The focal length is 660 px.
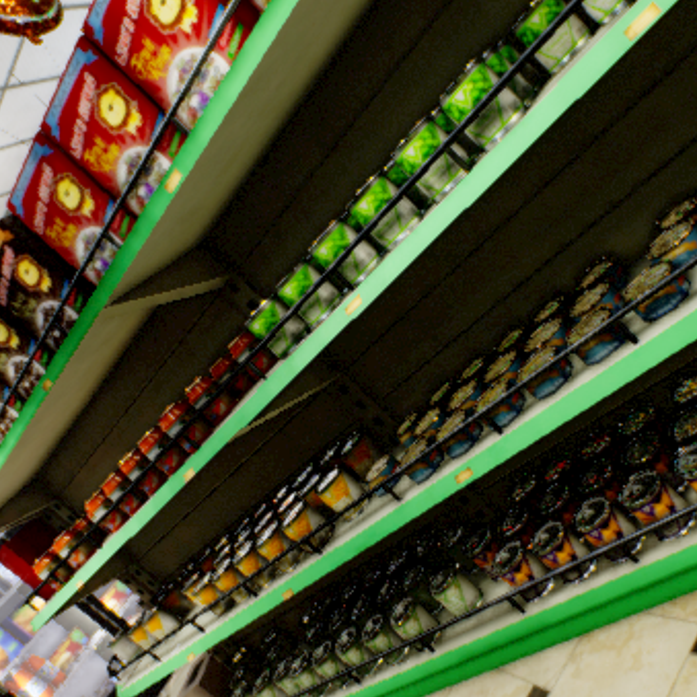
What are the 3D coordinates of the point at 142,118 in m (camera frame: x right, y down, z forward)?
(-0.56, -0.62, 1.86)

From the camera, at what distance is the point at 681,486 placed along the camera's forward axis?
80.3 inches

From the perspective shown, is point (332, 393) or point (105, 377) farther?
point (105, 377)

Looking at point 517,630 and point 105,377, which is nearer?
point 517,630

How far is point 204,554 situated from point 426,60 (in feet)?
8.75

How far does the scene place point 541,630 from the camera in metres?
2.15

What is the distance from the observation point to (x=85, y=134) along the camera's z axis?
194cm

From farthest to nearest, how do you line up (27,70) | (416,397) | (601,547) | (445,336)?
(27,70), (416,397), (445,336), (601,547)

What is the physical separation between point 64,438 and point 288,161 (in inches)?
82.7

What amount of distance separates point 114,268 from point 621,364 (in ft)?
4.87

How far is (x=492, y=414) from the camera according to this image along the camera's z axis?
1909 millimetres

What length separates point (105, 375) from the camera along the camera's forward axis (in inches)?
124

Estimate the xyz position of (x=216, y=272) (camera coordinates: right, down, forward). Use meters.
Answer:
(-0.51, -0.29, 2.59)

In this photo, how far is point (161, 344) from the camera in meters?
2.98

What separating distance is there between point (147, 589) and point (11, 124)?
5608 mm

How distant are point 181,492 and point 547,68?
8.61 feet

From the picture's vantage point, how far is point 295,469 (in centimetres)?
308

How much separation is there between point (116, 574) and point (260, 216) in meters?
2.41

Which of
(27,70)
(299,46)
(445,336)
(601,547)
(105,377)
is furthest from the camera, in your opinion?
(27,70)

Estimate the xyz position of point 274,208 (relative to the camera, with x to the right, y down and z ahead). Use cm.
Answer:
(-27, -51, 246)

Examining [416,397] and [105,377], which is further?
[105,377]

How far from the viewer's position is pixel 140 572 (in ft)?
12.7

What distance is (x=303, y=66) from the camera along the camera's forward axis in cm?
192
